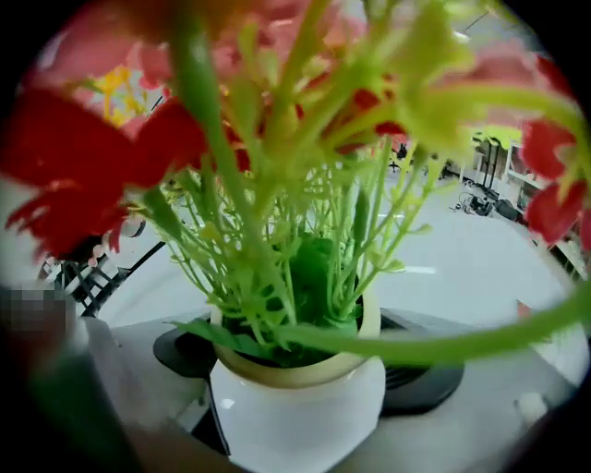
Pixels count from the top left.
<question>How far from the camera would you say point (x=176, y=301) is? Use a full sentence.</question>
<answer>Relative to the camera, point (x=176, y=301) sits at a depth of 73.6 cm.</answer>
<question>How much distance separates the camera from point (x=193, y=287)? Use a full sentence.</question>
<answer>Looking through the camera, point (x=193, y=287) is about 82.4 cm away.</answer>
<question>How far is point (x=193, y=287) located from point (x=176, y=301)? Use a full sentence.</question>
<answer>From point (x=193, y=287) to point (x=176, y=301) it is 15.4 cm.</answer>
